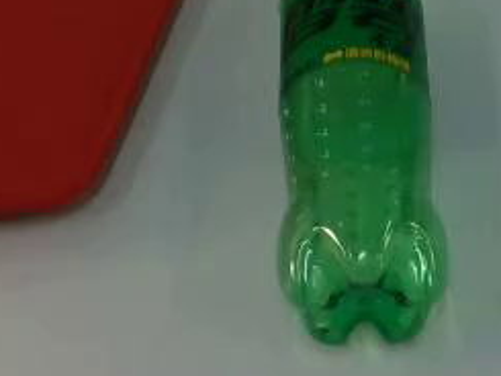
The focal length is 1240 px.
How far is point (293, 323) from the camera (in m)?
0.470
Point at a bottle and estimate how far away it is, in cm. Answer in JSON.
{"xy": [362, 248], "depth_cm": 43.9}
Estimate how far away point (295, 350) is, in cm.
46.3
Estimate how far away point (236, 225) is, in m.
0.503
